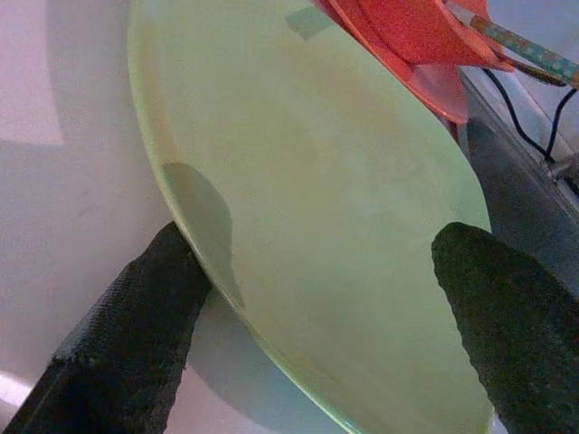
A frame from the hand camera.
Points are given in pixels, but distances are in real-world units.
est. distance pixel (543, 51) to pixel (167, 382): 9.8in
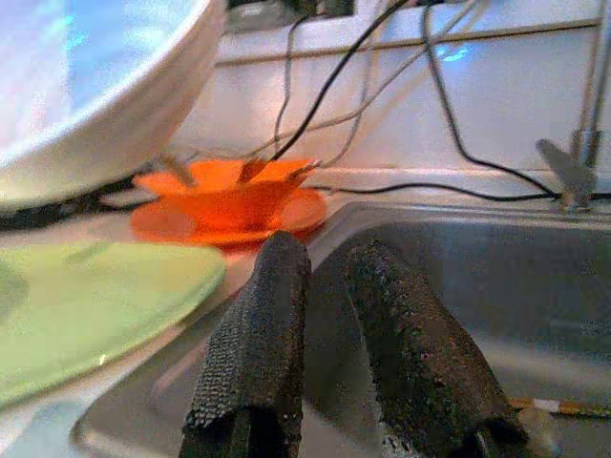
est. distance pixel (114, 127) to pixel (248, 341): 3.6in
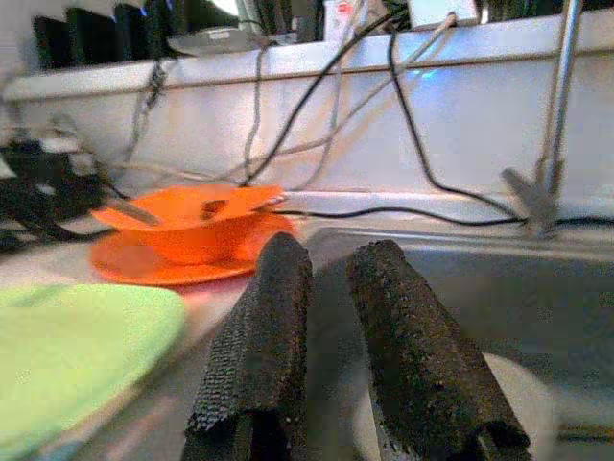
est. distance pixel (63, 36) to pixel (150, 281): 25.5in
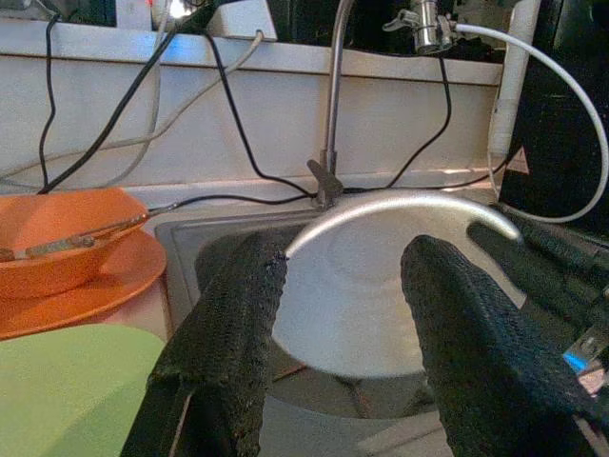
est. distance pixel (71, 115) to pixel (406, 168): 20.7in
